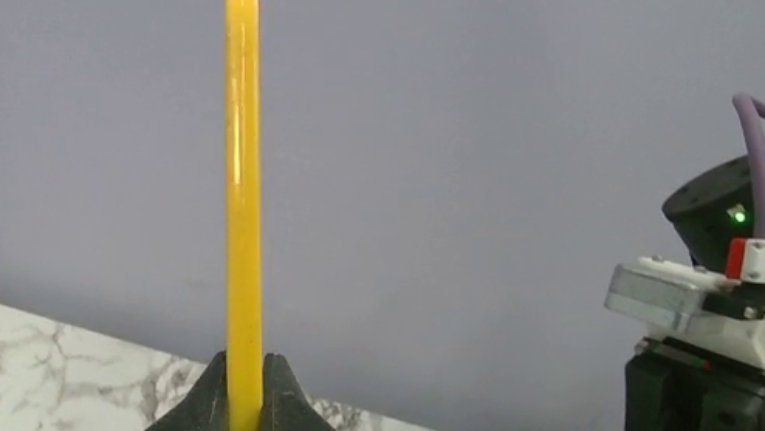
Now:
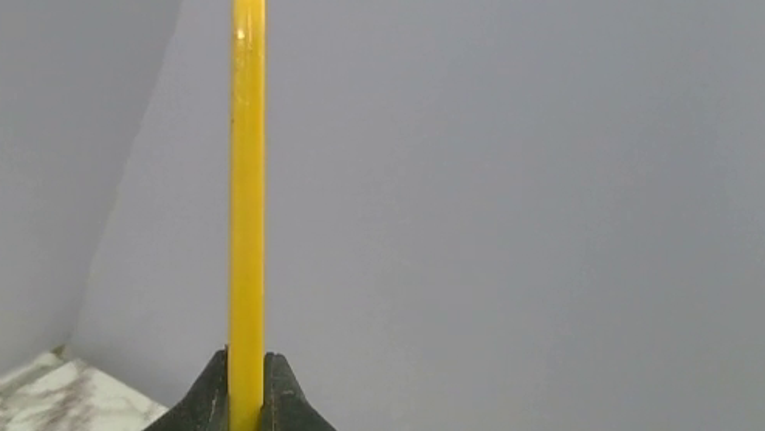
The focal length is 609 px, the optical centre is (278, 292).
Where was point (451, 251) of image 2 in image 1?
[306, 135]
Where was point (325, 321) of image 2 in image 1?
[203, 219]
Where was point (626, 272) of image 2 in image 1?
[464, 130]
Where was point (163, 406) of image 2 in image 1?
[69, 325]
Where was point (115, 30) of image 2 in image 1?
out of view
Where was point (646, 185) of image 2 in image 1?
[472, 45]
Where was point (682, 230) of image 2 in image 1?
[507, 84]
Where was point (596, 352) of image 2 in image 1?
[447, 206]
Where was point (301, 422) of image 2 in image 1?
on the gripper
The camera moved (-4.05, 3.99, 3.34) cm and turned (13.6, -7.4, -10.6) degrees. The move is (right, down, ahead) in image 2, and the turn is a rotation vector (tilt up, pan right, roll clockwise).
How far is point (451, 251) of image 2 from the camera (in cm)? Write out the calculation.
Match in image 1: (306, 135)
Lens distortion: small
Without the rotation = (306, 135) rotated by (-13.6, 7.4, 10.6) degrees = (399, 296)
Disparity in x = 399 - 451 = -52 px
Pixels from centre = 399 - 278 = 121 px
Depth = (focal length * move right - pixels from centre * move ahead) / disparity = (609 * (-4.05) - 121 * 3.34) / (-52) = (-2466.45 - 404.14) / (-52) = -2870.59 / (-52) = 55.2 cm
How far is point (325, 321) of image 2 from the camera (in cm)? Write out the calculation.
Match in image 1: (203, 219)
Lens distortion: small
Without the rotation = (203, 219) rotated by (-13.6, 7.4, 10.6) degrees = (283, 358)
Disparity in x = 283 - 325 = -42 px
Pixels from centre = 283 - 278 = 5 px
Depth = (focal length * move right - pixels from centre * move ahead) / disparity = (609 * (-4.05) - 5 * 3.34) / (-42) = (-2466.45 - 16.7) / (-42) = -2483.15 / (-42) = 59.1 cm
